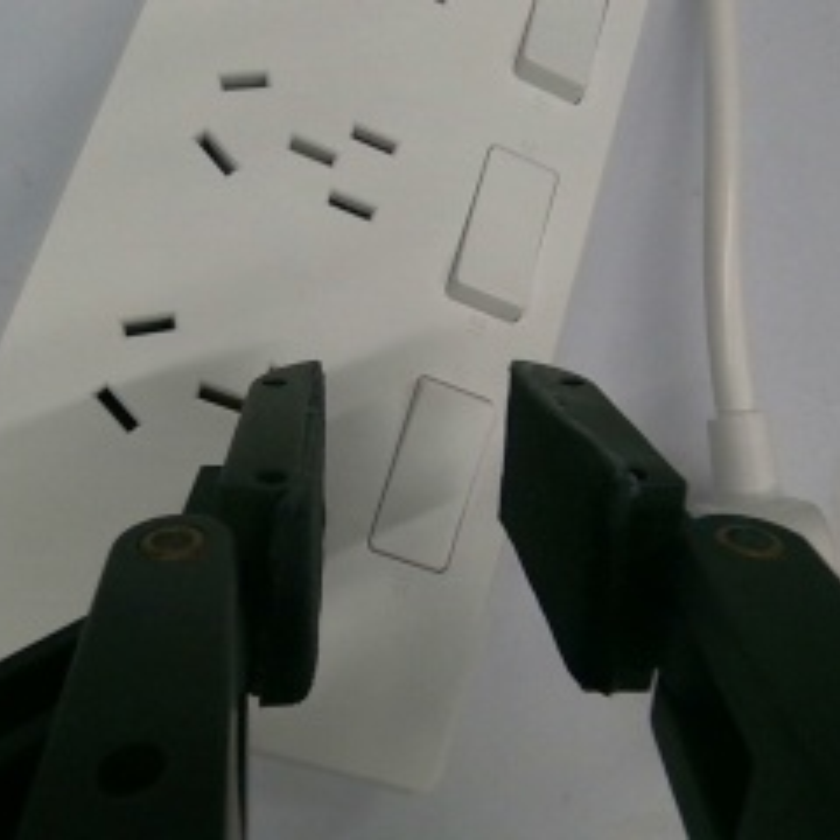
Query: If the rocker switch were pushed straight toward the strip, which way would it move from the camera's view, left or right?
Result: Left.
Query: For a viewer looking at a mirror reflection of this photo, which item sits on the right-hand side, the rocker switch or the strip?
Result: The strip.
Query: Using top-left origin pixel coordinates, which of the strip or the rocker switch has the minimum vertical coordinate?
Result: The strip.
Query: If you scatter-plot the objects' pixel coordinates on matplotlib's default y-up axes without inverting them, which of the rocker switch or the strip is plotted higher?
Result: The rocker switch.
